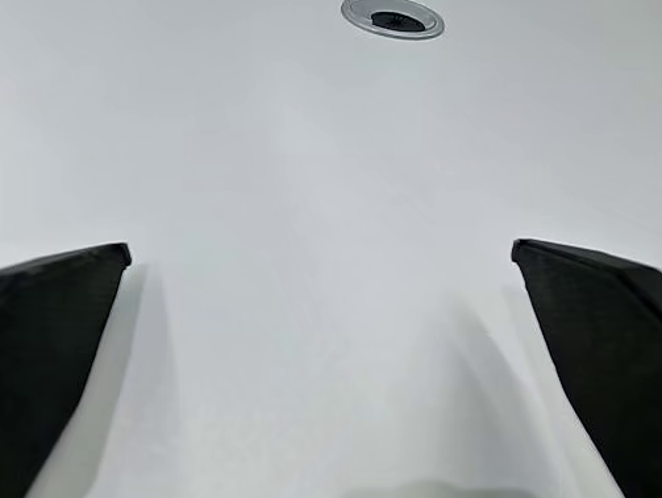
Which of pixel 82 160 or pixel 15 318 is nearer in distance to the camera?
pixel 15 318

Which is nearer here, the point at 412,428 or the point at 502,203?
the point at 412,428

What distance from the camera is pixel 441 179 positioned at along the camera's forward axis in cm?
16.3

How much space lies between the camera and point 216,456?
0.092m

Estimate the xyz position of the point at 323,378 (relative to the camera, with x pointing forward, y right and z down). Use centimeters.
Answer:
(10.5, -0.2, 3.4)

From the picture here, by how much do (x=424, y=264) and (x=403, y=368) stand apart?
3.8cm

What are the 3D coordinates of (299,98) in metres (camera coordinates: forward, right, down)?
(0.189, -0.015, -0.072)

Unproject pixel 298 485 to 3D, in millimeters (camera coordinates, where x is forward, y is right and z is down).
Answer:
(91, -7, 53)

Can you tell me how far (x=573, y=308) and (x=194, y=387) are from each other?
8.8cm

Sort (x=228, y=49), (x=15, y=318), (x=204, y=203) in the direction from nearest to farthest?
(x=15, y=318)
(x=204, y=203)
(x=228, y=49)

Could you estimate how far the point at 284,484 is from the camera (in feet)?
0.296

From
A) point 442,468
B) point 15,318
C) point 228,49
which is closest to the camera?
point 15,318

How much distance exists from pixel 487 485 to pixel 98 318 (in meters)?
0.096

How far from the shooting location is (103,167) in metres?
0.147

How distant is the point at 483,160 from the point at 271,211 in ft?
0.325

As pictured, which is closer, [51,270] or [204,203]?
[51,270]

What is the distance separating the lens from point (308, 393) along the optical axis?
0.337 feet

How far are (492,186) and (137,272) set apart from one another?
13.6cm

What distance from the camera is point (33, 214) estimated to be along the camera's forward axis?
0.428 ft

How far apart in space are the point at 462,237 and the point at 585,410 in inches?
3.09

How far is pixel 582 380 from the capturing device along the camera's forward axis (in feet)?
0.238

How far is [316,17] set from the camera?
249 mm

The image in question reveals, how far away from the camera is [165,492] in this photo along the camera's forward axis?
87mm
